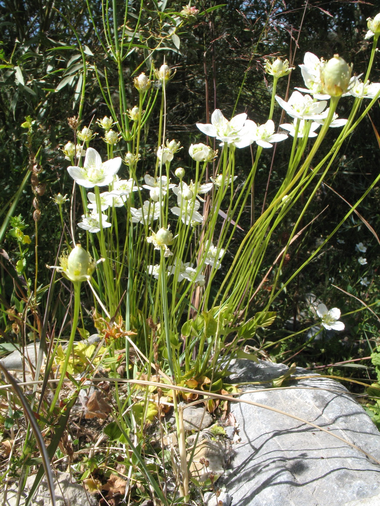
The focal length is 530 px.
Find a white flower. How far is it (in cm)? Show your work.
Location: (95, 170)
Opposite edges: (70, 175), (120, 164)
Apparent size = √((120 - 70)² + (175 - 164)²) = 51 px
Actual size ≈ 2.3 cm
Distance from the camera = focal length · actual size / apparent size = 530 · 2.3 / 51 = 23.9 cm
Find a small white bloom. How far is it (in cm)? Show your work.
Location: (225, 128)
Opposite edges: (197, 123), (248, 142)
Apparent size = √((248 - 197)² + (142 - 123)²) = 54 px
Actual size ≈ 2.6 cm
Distance from the camera = focal length · actual size / apparent size = 530 · 2.6 / 54 = 25.5 cm
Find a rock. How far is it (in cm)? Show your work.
Location: (209, 456)
Opposite edges: (199, 481), (214, 440)
Apparent size = √((214 - 199)² + (481 - 440)²) = 44 px
Actual size ≈ 2.1 cm
Distance from the camera = focal length · actual size / apparent size = 530 · 2.1 / 44 = 25.3 cm
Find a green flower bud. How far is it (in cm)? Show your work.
Location: (336, 76)
Opposite edges: (333, 96), (338, 54)
Apparent size = √((338 - 333)² + (96 - 54)²) = 42 px
Actual size ≈ 1.4 cm
Distance from the camera = focal length · actual size / apparent size = 530 · 1.4 / 42 = 17.7 cm
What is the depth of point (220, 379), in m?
0.281
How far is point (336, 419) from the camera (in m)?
0.273
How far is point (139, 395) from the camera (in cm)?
26.9
